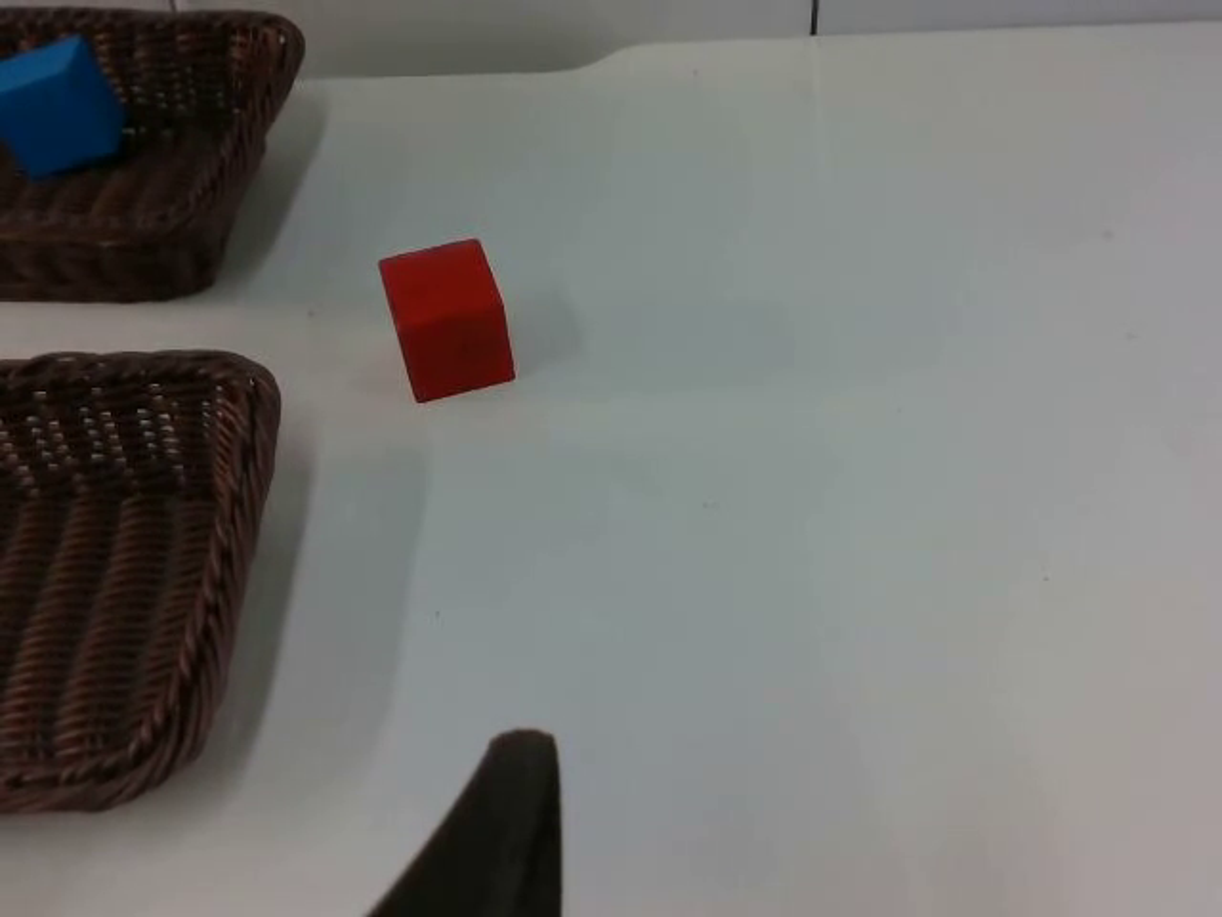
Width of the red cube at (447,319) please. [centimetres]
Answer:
4.9 centimetres, roughly.
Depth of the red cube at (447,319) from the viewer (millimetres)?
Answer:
Roughly 514 millimetres from the viewpoint.
